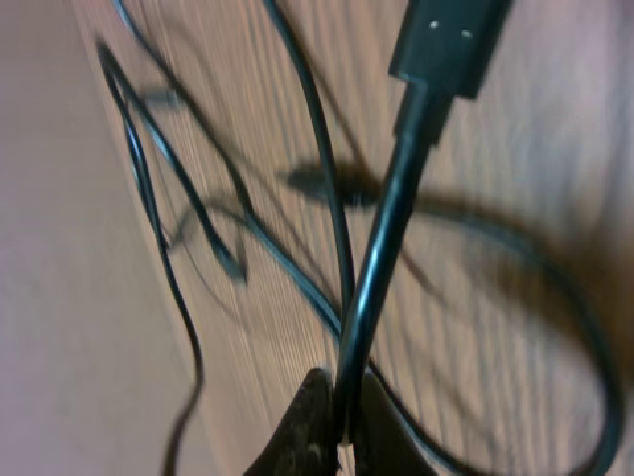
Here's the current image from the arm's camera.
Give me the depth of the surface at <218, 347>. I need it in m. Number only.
0.331
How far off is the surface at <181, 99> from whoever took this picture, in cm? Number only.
25.2
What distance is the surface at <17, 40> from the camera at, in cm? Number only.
34.5
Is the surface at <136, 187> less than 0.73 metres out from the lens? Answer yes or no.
yes
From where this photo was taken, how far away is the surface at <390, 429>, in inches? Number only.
2.6
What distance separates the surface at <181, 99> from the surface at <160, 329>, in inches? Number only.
9.9
